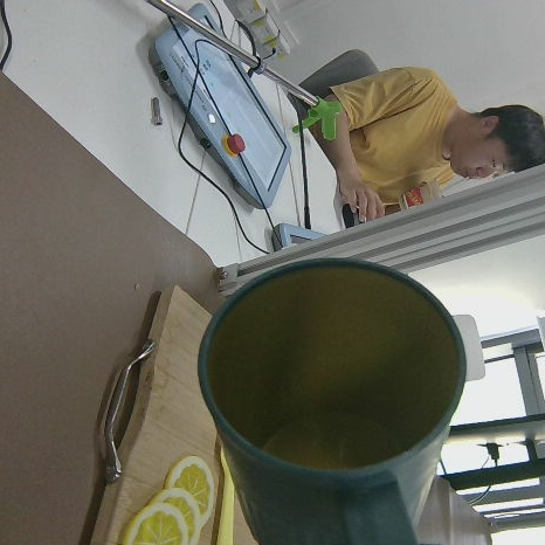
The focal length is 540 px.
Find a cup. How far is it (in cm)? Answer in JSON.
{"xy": [331, 361], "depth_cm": 20.8}
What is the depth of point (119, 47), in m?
0.715
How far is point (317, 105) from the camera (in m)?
1.131
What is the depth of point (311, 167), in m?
1.247
